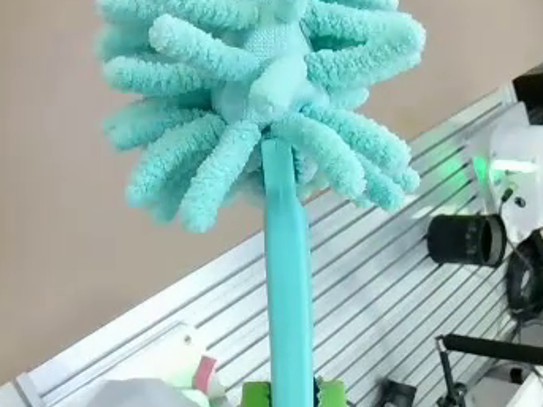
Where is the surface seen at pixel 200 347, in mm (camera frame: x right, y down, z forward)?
(-78, 159, 618)

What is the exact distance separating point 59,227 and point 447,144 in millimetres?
706

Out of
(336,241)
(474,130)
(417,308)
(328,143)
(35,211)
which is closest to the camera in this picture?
(328,143)

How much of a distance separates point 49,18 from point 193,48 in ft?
1.078

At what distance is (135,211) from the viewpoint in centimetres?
43.2

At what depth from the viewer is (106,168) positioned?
41.8cm

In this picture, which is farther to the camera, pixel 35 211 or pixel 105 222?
pixel 105 222

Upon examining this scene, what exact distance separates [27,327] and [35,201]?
0.295ft

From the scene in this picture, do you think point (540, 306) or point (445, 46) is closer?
point (445, 46)

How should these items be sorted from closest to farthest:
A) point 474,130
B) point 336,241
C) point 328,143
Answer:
point 328,143 → point 336,241 → point 474,130

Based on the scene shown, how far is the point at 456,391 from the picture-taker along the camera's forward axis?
820mm

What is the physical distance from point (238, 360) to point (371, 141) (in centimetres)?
55.9

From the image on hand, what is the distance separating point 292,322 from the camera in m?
0.123

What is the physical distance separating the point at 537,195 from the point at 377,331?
397 millimetres

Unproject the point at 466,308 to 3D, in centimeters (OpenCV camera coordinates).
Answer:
(34.3, 17.6, 95.8)

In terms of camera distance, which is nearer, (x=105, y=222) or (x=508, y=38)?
(x=105, y=222)

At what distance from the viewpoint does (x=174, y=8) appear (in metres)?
0.121

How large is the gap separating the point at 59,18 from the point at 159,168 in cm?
32.2

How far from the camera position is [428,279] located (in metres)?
0.890

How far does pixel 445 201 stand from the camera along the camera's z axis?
0.921 meters

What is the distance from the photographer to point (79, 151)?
1.332 feet

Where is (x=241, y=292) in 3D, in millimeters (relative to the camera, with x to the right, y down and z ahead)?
(-35, 103, 665)

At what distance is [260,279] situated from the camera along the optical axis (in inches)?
26.87
